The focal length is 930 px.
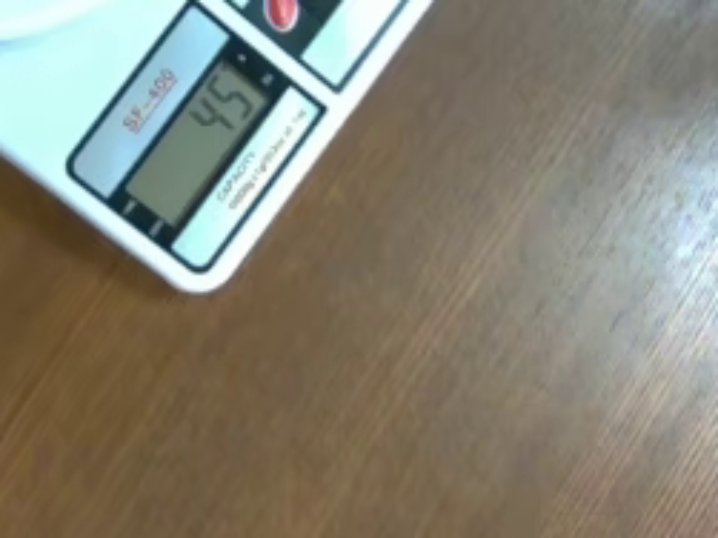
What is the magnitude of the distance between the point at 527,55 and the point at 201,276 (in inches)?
5.49

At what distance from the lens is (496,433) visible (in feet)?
1.07

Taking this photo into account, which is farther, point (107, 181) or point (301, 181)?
point (301, 181)

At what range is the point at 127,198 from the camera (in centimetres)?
28.1

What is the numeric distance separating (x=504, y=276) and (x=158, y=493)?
138 millimetres

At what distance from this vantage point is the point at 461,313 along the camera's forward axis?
0.33 metres

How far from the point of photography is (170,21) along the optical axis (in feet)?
0.94

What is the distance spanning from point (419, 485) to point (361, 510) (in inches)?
0.83

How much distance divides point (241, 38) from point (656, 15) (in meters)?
0.15

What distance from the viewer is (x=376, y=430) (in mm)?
316

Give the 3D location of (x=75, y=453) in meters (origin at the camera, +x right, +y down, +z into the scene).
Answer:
(-0.091, 0.060, 0.287)

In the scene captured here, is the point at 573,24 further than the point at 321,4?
Yes

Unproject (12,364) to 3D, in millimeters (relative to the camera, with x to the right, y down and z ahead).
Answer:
(-111, 31, 284)

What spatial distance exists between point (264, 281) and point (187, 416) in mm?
51

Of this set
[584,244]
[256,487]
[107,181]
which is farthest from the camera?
[584,244]

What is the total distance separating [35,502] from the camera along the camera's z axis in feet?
0.92

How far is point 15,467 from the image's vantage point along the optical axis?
28.1 centimetres

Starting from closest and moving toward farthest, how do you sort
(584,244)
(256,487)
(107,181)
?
(107,181) → (256,487) → (584,244)

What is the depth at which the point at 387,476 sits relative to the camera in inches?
12.42

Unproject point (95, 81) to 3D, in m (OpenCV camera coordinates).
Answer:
(-0.080, -0.058, 0.278)

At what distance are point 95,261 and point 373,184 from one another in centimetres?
9.7

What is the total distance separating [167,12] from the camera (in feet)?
0.94
